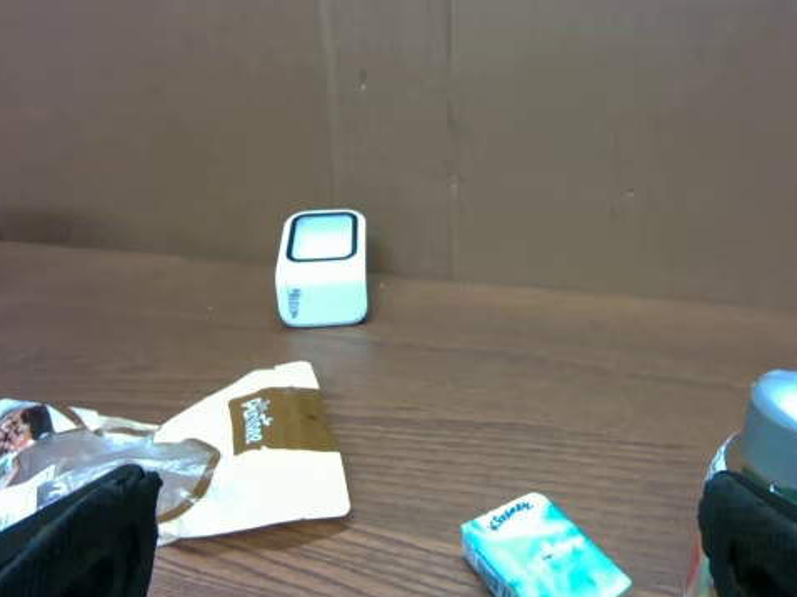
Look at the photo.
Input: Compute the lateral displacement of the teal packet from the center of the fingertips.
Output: 4.5 cm right
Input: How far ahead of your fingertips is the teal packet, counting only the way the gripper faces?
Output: 11.7 cm
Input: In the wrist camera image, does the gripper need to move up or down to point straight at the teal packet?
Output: Down
